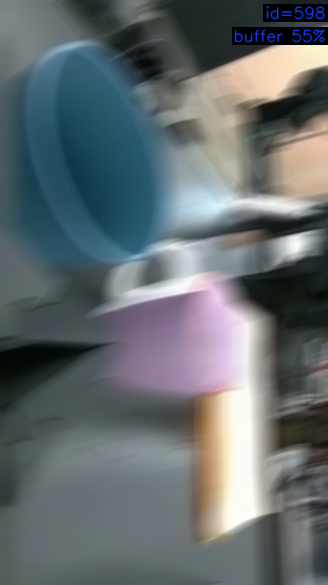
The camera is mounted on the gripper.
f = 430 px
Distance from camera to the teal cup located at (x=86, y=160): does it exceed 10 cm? Yes.
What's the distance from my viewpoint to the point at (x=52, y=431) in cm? The depth is 7.1 cm.
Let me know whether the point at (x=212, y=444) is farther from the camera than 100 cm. No.
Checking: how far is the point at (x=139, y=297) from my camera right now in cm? Somewhere near 29.4 cm.
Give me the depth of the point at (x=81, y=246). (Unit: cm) 15.7 cm or so.
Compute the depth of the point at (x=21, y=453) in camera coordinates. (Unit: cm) 6.1 cm or so.
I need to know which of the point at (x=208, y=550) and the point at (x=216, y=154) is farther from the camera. Looks like the point at (x=216, y=154).
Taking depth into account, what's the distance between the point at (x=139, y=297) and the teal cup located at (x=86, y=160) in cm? About 10.8 cm.
